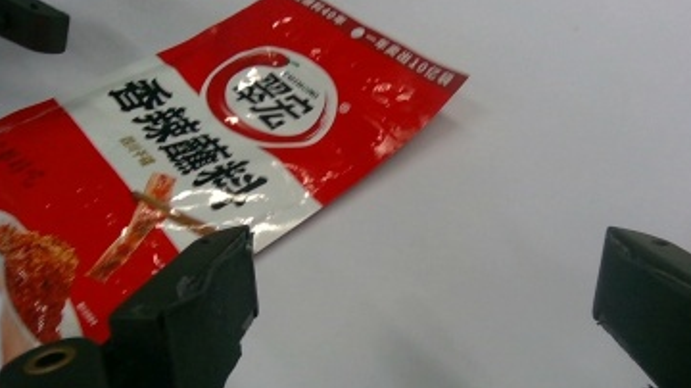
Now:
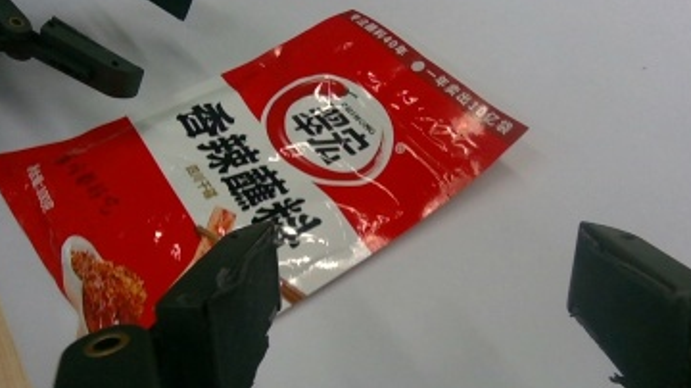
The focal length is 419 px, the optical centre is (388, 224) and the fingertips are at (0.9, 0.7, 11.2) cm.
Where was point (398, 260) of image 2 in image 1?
[349, 214]
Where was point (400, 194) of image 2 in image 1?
[347, 151]
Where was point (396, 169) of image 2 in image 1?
[341, 128]
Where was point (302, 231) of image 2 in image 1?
[247, 190]
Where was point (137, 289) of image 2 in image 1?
[67, 256]
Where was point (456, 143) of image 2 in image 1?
[399, 99]
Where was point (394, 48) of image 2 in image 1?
[332, 19]
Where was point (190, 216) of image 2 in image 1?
[126, 182]
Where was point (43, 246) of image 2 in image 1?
out of view
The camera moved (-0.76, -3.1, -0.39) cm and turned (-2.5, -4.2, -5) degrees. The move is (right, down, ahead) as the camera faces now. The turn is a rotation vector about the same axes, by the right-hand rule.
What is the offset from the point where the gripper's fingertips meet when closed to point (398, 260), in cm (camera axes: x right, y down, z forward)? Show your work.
In image 1: (349, 214)
Lens distortion: small
With the camera's turn undone = (349, 214) rotated by (2.5, 4.2, 5) degrees = (382, 194)
Shift in y = 194 - 260 = -66 px
Pixels from centre = 194 - 224 = -30 px
Depth = (focal length * move down - pixels from centre * move ahead) / shift = (419 * (-3.1) - (-30) * (-0.39)) / (-66) = (-1298.9 - 11.7) / (-66) = -1310.6 / (-66) = 19.9 cm
Right of the camera = (x - centre x) * depth / focal length = (398 - 388) * 19.9 / 419 = 0.5 cm
Down from the camera = (y - centre y) * depth / focal length = (260 - 224) * 19.9 / 419 = 1.7 cm
Offset = (right, down, depth) - fingertips = (0.5, 1.7, 19.9) - (0.9, 0.7, 11.2) = (-0.4, 1.0, 8.7) cm
Is that point where the fingertips would close? no
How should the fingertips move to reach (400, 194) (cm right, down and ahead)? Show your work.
In image 1: (347, 151)
Lens distortion: small
With the camera's turn undone = (347, 151) rotated by (2.5, 4.2, 5) degrees = (385, 130)
Shift in y = 130 - 194 = -64 px
Pixels from centre = 130 - 224 = -94 px
Depth = (focal length * move down - pixels from centre * move ahead) / shift = (419 * (-3.1) - (-94) * (-0.39)) / (-64) = (-1298.9 - 36.66) / (-64) = -1335.56 / (-64) = 20.9 cm
Right of the camera = (x - centre x) * depth / focal length = (400 - 388) * 20.9 / 419 = 0.6 cm
Down from the camera = (y - centre y) * depth / focal length = (194 - 224) * 20.9 / 419 = -1.5 cm
Offset = (right, down, depth) - fingertips = (0.6, -1.5, 20.9) - (0.9, 0.7, 11.2) = (-0.3, -2.2, 9.7) cm
Is that point where the fingertips would close? no
